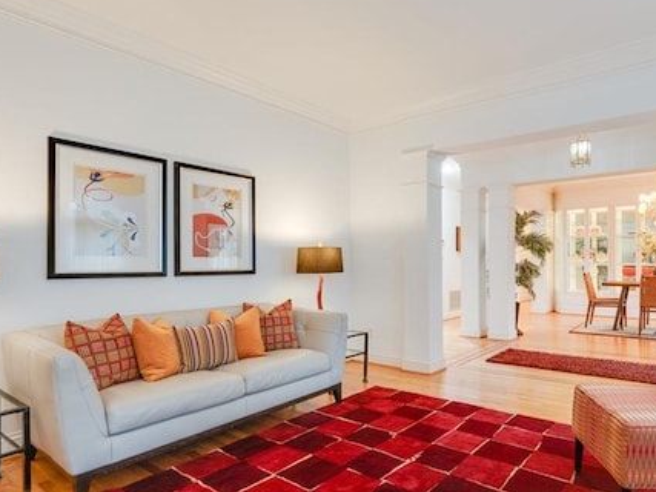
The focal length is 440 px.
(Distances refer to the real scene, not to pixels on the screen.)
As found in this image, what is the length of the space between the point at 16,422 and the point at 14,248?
41.6 inches

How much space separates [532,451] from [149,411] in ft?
7.47

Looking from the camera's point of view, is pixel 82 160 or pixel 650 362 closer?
pixel 82 160

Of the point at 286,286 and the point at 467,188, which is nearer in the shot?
the point at 286,286

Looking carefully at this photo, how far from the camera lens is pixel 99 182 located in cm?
336

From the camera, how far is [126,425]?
244cm

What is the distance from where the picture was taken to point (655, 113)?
325 centimetres

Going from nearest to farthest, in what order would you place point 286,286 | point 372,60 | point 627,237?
point 372,60 → point 286,286 → point 627,237

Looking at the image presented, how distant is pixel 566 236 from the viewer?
31.0 ft

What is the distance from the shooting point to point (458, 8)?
114 inches

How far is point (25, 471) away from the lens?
2.33 meters

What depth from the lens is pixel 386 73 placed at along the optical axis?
3.95 meters

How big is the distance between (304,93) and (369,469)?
3477 millimetres

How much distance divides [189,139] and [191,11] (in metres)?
1.05

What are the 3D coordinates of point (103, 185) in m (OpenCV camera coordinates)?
(-1.58, -0.43, 3.39)

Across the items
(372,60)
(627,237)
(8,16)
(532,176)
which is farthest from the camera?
(627,237)

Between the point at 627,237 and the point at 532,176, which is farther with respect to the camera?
the point at 627,237

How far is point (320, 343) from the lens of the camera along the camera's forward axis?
3.67 meters

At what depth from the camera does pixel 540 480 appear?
224 centimetres

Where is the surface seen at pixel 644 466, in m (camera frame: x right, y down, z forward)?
(1.45, 1.01, 1.82)

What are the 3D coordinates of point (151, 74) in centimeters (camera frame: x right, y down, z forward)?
(-136, -135, 370)

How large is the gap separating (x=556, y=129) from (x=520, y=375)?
2461mm

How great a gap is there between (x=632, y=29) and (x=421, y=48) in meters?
1.56
